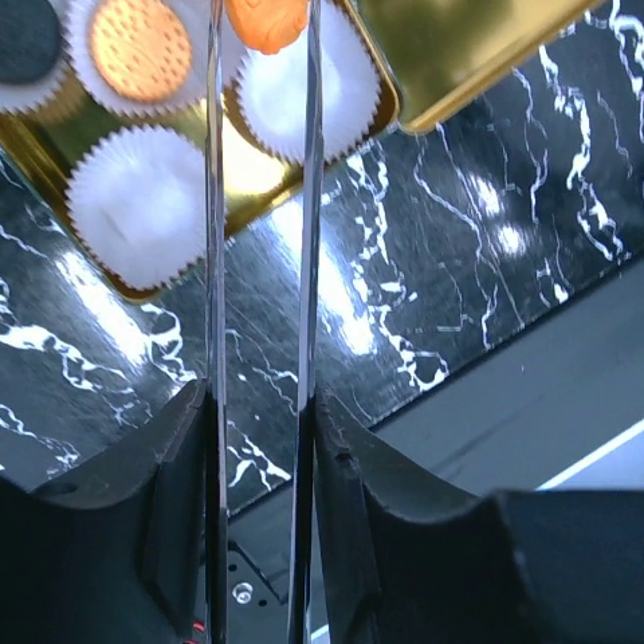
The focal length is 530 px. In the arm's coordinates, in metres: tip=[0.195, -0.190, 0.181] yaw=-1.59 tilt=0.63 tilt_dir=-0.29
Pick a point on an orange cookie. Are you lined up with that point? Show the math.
Orange cookie: pixel (140, 40)
Where the gripper would land if lowered straight down: (210, 285)
Error right in the picture: about -0.034 m
Error up in the picture: about 0.124 m
Picture right, in the arm's axes = (cos(yaw), sin(yaw)) = (cos(-1.59), sin(-1.59)) = (-0.019, -1.000)
Picture up, in the arm's axes = (-sin(yaw), cos(yaw)) = (1.000, -0.019)
Move = error right * picture right + error up * picture up = -0.034 * (-0.019, -1.000) + 0.124 * (1.000, -0.019) = (0.125, 0.032) m
New position = tip + move = (0.195, -0.190) + (0.125, 0.032) = (0.320, -0.158) m
Length of the move = sqrt(0.125^2 + 0.032^2) = 0.129 m
Lined up (within 0.02 m)? 0.129 >= 0.02, so no
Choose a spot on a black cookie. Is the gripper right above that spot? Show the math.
Black cookie: pixel (8, 39)
Where the gripper would land if lowered straight down: (210, 285)
Error right in the picture: about -0.094 m
Error up in the picture: about 0.123 m
Picture right, in the arm's axes = (cos(yaw), sin(yaw)) = (cos(-1.59), sin(-1.59)) = (-0.019, -1.000)
Picture up, in the arm's axes = (-sin(yaw), cos(yaw)) = (1.000, -0.019)
Move = error right * picture right + error up * picture up = -0.094 * (-0.019, -1.000) + 0.123 * (1.000, -0.019) = (0.125, 0.092) m
New position = tip + move = (0.195, -0.190) + (0.125, 0.092) = (0.320, -0.098) m
Length of the move = sqrt(0.125^2 + 0.092^2) = 0.155 m
Lined up (within 0.02 m)? 0.155 >= 0.02, so no
